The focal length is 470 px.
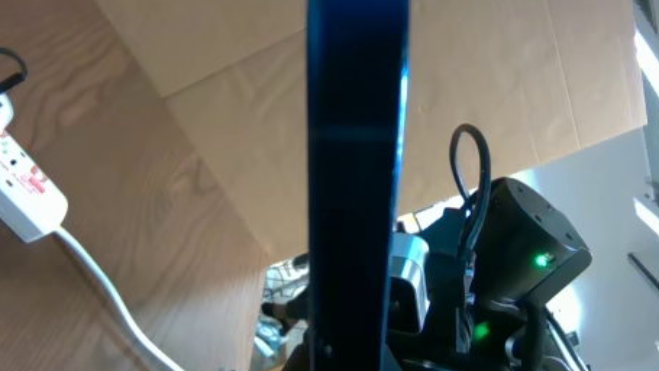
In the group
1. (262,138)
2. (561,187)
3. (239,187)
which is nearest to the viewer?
(262,138)

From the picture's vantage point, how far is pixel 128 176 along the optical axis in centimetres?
67.1

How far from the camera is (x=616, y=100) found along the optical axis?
814 millimetres

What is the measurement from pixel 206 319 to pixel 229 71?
1.370 feet

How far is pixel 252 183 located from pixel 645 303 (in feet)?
13.690

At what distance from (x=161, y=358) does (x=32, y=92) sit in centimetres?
35.0

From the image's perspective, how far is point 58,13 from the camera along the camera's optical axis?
677 mm

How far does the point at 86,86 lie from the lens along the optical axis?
66.5 centimetres

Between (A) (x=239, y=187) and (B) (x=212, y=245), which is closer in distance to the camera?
(B) (x=212, y=245)

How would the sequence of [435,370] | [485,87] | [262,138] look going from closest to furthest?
[435,370]
[485,87]
[262,138]

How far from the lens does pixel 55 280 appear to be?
0.481m

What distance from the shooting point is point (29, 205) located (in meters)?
0.455

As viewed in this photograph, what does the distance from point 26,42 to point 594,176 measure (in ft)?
12.143

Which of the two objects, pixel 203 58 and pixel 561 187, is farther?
pixel 561 187

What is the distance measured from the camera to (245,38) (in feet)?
2.625

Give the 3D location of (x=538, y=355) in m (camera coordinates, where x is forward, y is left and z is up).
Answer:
(0.283, -0.130, -0.106)

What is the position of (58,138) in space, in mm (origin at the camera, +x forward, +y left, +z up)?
(572, 324, 56)

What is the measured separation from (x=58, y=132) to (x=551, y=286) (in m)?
0.563

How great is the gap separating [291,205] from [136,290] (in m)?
0.416

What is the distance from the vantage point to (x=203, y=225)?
816mm

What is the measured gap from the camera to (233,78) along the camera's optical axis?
836 millimetres

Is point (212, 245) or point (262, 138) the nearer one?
point (212, 245)

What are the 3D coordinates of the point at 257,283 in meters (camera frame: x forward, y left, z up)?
(0.920, 0.141, -0.192)
